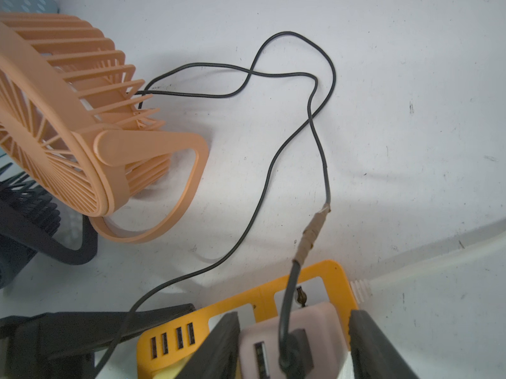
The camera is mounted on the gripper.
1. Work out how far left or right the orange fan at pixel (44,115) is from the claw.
132mm left
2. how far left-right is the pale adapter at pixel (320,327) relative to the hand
12mm right
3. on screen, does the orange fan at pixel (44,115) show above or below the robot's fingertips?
Above
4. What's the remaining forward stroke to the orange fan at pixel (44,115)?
58mm
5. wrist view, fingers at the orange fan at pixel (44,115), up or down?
Up
